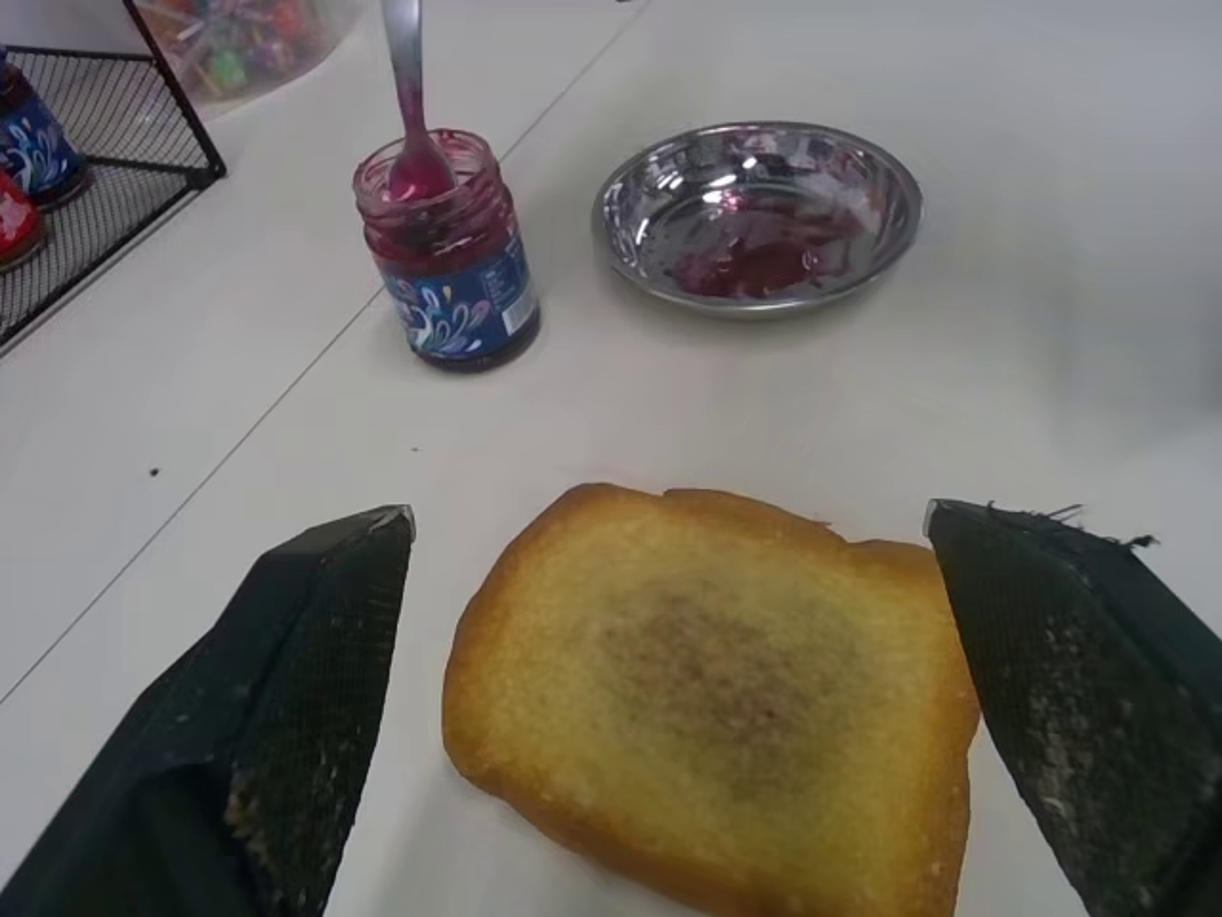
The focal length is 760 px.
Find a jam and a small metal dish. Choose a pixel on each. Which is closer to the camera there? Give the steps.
Jam: pixel (447, 253), depth ≈ 27.0 cm
Small metal dish: pixel (770, 218), depth ≈ 35.1 cm
Depths: 27.0 < 35.1
Closer: jam
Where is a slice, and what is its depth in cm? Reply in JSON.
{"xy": [715, 692], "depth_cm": 20.0}
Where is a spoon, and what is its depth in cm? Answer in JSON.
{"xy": [422, 172], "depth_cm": 26.5}
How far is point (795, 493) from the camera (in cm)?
26.0
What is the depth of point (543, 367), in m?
0.314
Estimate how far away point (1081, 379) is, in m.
0.275
